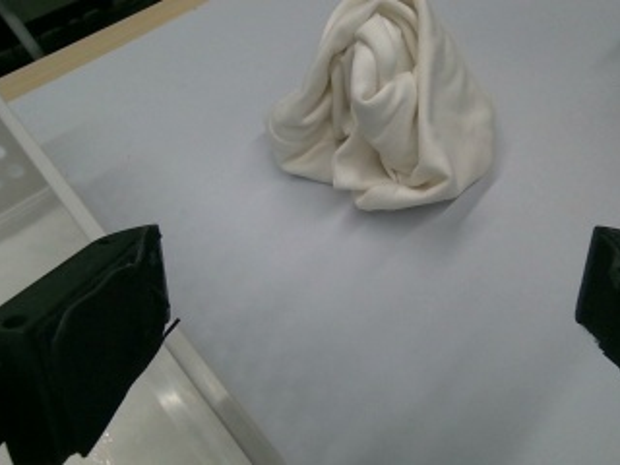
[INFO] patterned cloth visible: false
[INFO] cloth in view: true
